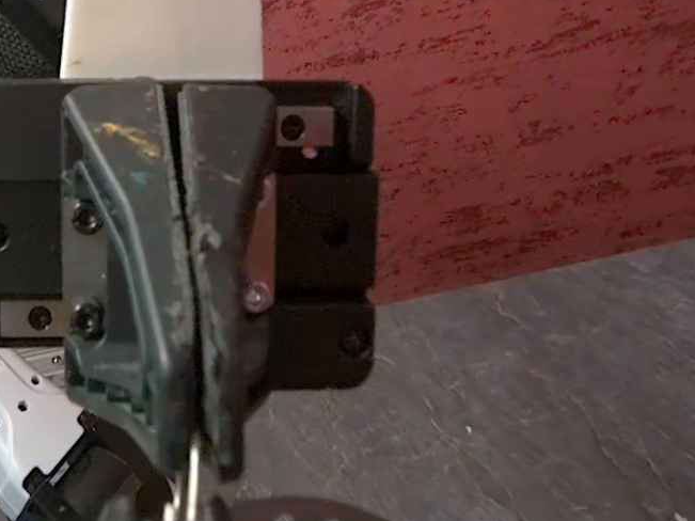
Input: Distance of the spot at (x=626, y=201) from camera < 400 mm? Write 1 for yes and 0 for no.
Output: 0
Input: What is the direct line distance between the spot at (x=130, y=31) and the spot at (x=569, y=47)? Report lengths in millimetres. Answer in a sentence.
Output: A straight line from the spot at (x=130, y=31) to the spot at (x=569, y=47) would be 632 mm long.
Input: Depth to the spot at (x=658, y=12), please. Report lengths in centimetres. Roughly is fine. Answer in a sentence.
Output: Along the camera's viewing axis, the spot at (x=658, y=12) is 72 cm out.
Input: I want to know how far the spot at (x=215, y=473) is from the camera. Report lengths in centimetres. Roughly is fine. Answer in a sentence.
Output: The spot at (x=215, y=473) has a depth from the camera of 10 cm.
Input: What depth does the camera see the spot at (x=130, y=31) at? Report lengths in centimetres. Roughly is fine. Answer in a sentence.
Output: From the lens, the spot at (x=130, y=31) is about 15 cm away.
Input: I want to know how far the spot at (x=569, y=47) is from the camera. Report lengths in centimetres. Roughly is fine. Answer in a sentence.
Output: From the viewpoint of this photo, the spot at (x=569, y=47) is 72 cm away.
